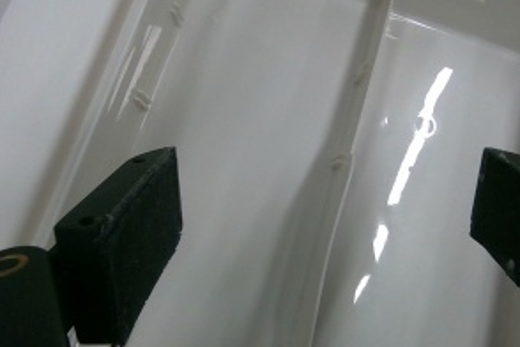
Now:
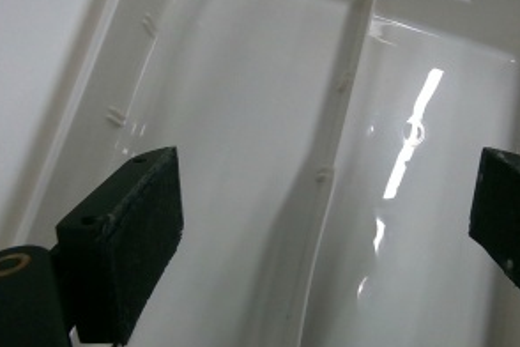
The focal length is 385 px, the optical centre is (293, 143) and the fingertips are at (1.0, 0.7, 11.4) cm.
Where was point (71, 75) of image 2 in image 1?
[104, 58]
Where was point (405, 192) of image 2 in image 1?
[415, 183]
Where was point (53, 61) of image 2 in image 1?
[88, 45]
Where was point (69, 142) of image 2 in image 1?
[100, 122]
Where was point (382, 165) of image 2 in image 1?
[394, 156]
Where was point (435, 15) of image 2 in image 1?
[450, 13]
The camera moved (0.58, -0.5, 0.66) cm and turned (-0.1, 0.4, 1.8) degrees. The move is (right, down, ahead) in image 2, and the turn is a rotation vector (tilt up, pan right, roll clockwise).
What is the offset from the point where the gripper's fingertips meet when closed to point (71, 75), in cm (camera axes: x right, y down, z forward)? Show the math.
Match in image 1: (104, 58)
Lens distortion: small
Without the rotation = (104, 58) rotated by (0.1, -0.4, -1.8) degrees = (98, 63)
Disparity in x = 98 - 71 = 27 px
Pixels from centre = 98 - 293 = -195 px
Depth = (focal length * move right - pixels from centre * move ahead) / disparity = (385 * 0.58 - (-195) * 0.66) / 27 = (223.3 - (-128.7)) / 27 = 352 / 27 = 13.0 cm
Right of the camera = (x - centre x) * depth / focal length = (71 - 293) * 13.0 / 385 = -7.5 cm
Down from the camera = (y - centre y) * depth / focal length = (75 - 143) * 13.0 / 385 = -2.3 cm
Offset = (right, down, depth) - fingertips = (-7.5, -2.3, 13.0) - (1.0, 0.7, 11.4) = (-8.5, -3.0, 1.6) cm
Between the fingers? no
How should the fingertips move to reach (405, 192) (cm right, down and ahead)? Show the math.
Match in image 1: (415, 183)
Lens distortion: small
Without the rotation = (415, 183) rotated by (0.1, -0.4, -1.8) degrees = (413, 178)
Disparity in y = 178 - 192 = -14 px
Pixels from centre = 178 - 143 = 35 px
Depth = (focal length * move down - pixels from centre * move ahead) / disparity = (385 * (-0.5) - 35 * 0.66) / (-14) = (-192.5 - 23.1) / (-14) = -215.6 / (-14) = 15.4 cm
Right of the camera = (x - centre x) * depth / focal length = (405 - 293) * 15.4 / 385 = 4.5 cm
Down from the camera = (y - centre y) * depth / focal length = (192 - 143) * 15.4 / 385 = 2.0 cm
Offset = (right, down, depth) - fingertips = (4.5, 2.0, 15.4) - (1.0, 0.7, 11.4) = (3.5, 1.3, 4.0) cm
Between the fingers? no
